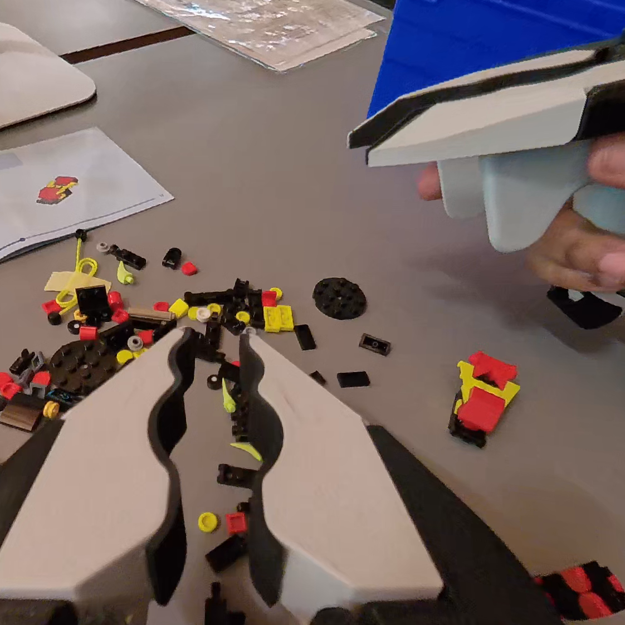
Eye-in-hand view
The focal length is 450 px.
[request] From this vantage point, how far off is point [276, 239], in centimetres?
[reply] It's roughly 30.8 centimetres from the lens.
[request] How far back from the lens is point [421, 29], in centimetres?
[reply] The depth is 38.4 centimetres.
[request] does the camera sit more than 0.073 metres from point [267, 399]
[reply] Yes.
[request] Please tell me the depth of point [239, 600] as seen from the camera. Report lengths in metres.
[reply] Its depth is about 0.156 metres.
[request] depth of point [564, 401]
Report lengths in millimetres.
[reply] Looks like 274 millimetres.
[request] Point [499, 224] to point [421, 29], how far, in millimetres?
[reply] I'd say 247 millimetres.
